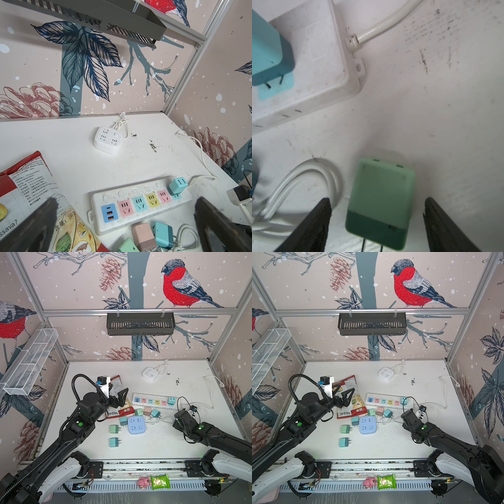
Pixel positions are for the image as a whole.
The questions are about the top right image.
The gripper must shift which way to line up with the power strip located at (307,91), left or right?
left
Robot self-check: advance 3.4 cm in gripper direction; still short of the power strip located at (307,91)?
Yes
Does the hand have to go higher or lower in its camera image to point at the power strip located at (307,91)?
up
